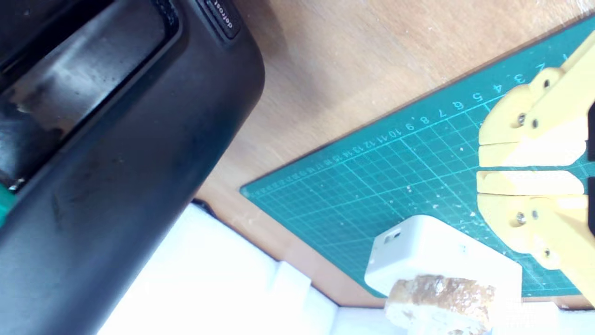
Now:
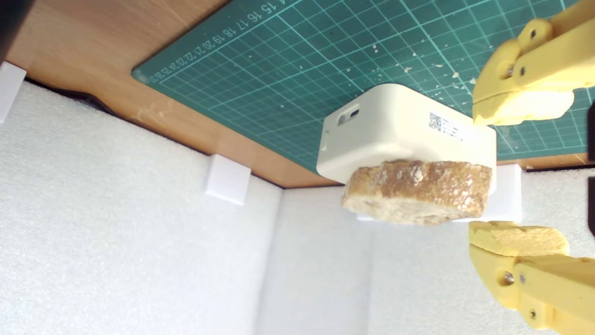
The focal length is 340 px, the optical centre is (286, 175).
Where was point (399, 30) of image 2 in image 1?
[424, 178]
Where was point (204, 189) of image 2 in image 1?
[269, 287]
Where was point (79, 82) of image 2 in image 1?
[201, 191]
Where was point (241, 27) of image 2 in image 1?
[319, 167]
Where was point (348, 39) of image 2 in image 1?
[390, 181]
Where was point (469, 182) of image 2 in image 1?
[477, 296]
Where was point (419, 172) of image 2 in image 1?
[440, 284]
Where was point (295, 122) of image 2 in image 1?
[352, 238]
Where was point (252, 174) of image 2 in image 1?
[312, 285]
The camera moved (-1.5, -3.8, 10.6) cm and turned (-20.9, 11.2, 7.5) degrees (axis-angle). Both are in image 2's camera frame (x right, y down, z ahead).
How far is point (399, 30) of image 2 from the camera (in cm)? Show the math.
In image 1: (424, 178)
Lens distortion: small
Corrected for the turn = (424, 178) rotated by (20.9, -11.2, -7.5) degrees = (349, 38)
Parallax in x = 349 - 399 = -50 px
Pixels from centre = 349 - 286 = 63 px
Depth = (focal length · move right - pixels from centre · move ahead) / parallax = (340 · (-1.5) - 63 · 10.6) / (-50) = (-510 - 667.8) / (-50) = -1177.8 / (-50) = 23.6 cm
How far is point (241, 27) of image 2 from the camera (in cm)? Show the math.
In image 1: (319, 167)
Lens distortion: small
Corrected for the turn = (319, 167) rotated by (20.9, -11.2, -7.5) degrees = (242, 36)
Parallax in y = 36 - 27 = 9 px, too small to triangulate
Estimated depth ≈ 25.9 cm
